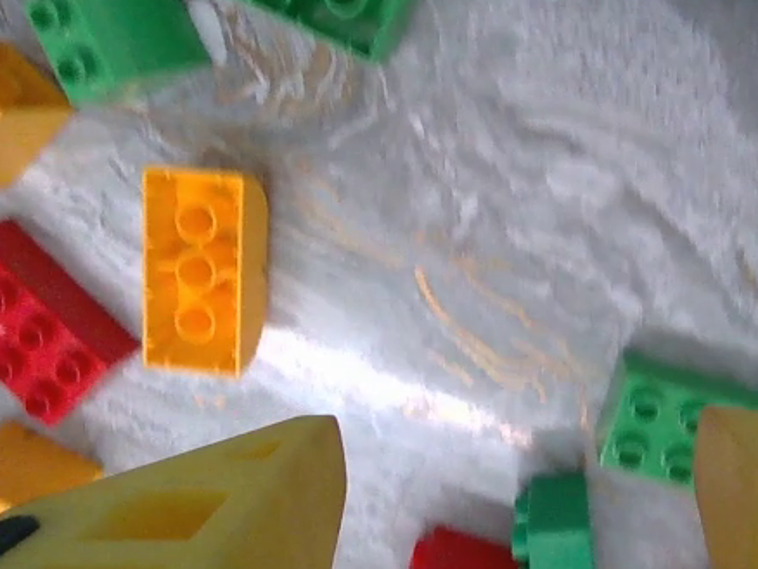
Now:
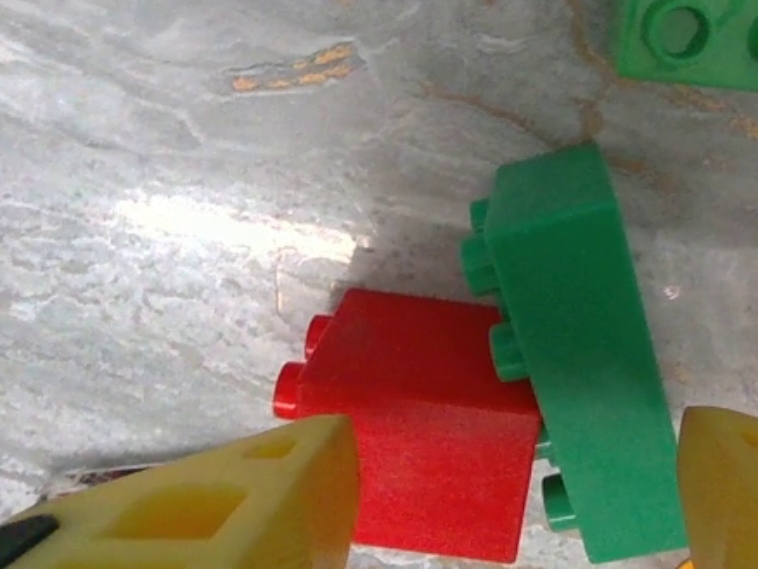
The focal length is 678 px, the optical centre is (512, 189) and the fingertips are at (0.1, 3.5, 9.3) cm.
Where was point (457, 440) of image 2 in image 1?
out of view
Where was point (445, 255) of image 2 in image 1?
[493, 517]
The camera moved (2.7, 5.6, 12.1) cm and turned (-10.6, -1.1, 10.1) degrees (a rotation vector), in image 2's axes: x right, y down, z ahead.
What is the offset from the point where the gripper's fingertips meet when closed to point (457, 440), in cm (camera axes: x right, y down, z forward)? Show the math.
Match in image 1: out of view, so can't triangulate
Depth ≈ 10.9 cm
Right of the camera = (x - centre x) × depth / focal length = (457 - 512) × 10.9 / 678 = -0.9 cm
Down from the camera = (y - centre y) × depth / focal length = (440 - 189) × 10.9 / 678 = 4.0 cm
From the fingertips = (right, down, depth) - fingertips = (-0.9, 4.0, 10.9) - (0.1, 3.5, 9.3) = (-1.0, 0.5, 1.6) cm
Between the fingers? maybe
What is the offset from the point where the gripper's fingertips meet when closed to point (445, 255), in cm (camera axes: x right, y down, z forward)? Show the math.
Match in image 1: (493, 517)
Lens distortion: small
Corrected for the turn = (493, 517) rotated by (10.6, 1.1, -10.1) degrees = (550, 371)
Disparity in y = 371 - 255 = 116 px
Pixels from centre = 371 - 189 = 182 px
Depth = (focal length × move down - pixels from centre × move ahead) / disparity = (678 × 5.6 - 182 × 12.1) / 116 = (3796.8 - 2202.2) / 116 = 1594.6 / 116 = 13.7 cm
Right of the camera = (x - centre x) × depth / focal length = (445 - 512) × 13.7 / 678 = -1.4 cm
Down from the camera = (y - centre y) × depth / focal length = (255 - 189) × 13.7 / 678 = 1.3 cm
From the fingertips = (right, down, depth) - fingertips = (-1.4, 1.3, 13.7) - (0.1, 3.5, 9.3) = (-1.5, -2.2, 4.4) cm
Between the fingers? no
